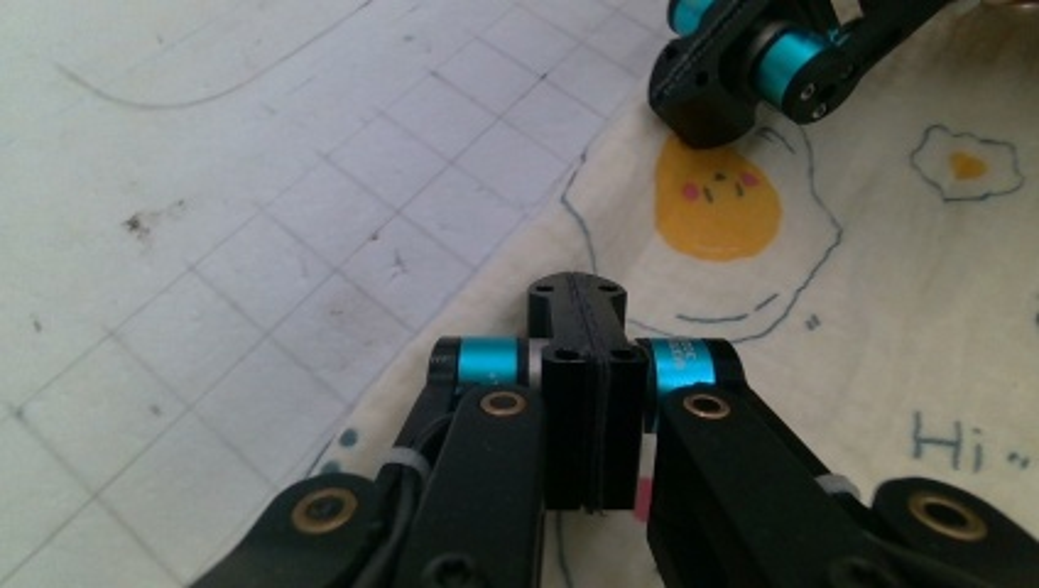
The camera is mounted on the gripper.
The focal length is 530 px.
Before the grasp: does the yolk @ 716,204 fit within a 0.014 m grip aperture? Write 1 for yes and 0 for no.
0
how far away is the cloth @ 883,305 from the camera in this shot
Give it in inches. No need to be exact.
Approx. 5 in.
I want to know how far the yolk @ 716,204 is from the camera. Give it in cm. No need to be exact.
Approx. 13 cm.
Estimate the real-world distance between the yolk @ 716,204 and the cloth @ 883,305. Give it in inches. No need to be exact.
Approx. 2 in.
